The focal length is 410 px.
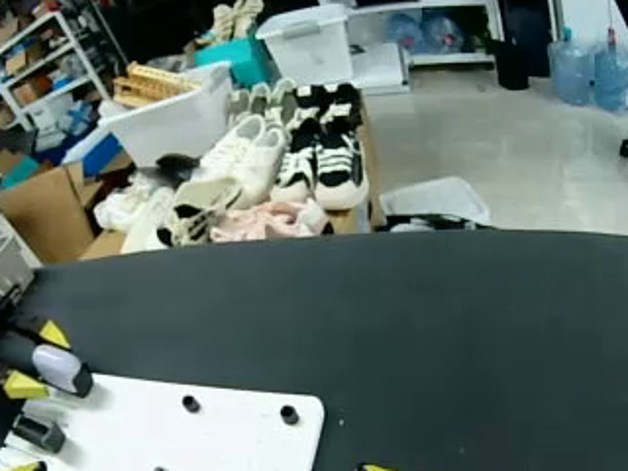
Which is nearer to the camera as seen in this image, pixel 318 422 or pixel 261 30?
pixel 318 422

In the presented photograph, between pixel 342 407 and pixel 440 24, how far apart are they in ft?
9.78

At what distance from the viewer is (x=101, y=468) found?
0.25m

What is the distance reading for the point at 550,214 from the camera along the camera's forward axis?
1511mm

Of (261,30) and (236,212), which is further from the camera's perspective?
(261,30)

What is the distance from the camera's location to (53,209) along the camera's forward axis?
1.44 meters

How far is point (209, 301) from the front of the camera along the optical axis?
0.39m

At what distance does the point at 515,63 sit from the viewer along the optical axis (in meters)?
2.40

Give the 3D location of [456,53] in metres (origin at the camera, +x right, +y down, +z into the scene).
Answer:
(1.079, -1.316, 2.672)

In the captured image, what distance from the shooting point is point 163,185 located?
104.1 centimetres

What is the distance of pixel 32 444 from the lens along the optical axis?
275 mm

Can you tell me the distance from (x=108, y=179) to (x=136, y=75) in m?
0.81

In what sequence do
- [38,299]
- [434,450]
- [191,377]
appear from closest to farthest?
[434,450]
[191,377]
[38,299]

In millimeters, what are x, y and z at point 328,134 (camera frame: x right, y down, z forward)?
(43, -240, 971)

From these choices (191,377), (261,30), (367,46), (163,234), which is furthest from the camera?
(367,46)

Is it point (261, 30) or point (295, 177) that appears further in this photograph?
point (261, 30)

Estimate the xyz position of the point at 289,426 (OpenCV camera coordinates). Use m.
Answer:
(-0.013, 0.130, 0.263)

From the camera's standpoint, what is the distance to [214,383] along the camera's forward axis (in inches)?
12.31

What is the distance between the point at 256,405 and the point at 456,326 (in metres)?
0.17

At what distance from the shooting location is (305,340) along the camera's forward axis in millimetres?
330

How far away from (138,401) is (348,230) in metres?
0.64

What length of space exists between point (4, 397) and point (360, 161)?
2.633 feet

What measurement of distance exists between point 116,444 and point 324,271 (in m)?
0.24
